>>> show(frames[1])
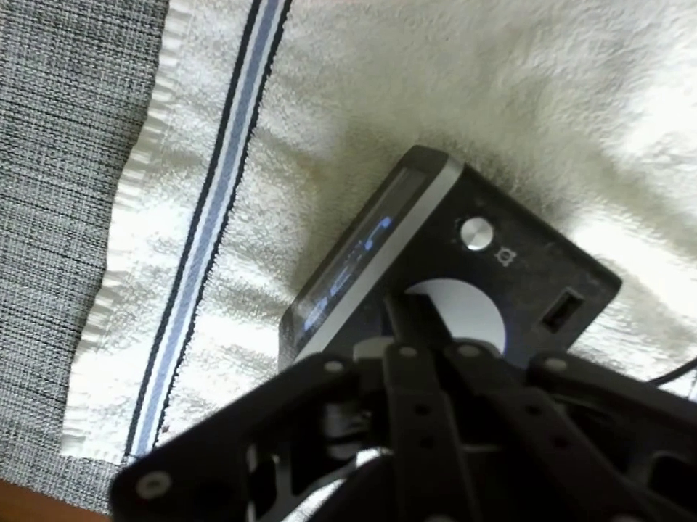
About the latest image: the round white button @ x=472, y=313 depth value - 17.3 cm
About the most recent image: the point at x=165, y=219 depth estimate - 24.4 cm
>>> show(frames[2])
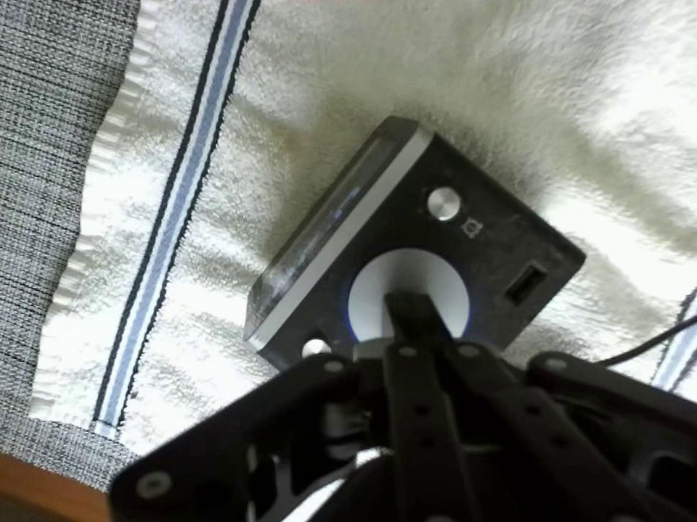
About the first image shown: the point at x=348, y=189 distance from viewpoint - 23.6 cm
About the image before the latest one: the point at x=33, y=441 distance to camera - 26.8 cm
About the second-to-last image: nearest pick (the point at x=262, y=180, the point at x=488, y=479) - the point at x=488, y=479
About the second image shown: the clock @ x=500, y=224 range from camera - 17.2 cm
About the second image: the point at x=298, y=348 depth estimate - 18.1 cm
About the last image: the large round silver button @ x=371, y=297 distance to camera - 17.4 cm
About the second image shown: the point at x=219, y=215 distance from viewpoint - 24.4 cm
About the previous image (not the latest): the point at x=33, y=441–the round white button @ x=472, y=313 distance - 23.8 cm
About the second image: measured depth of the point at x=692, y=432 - 10.2 cm
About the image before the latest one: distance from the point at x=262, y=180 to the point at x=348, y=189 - 3.9 cm
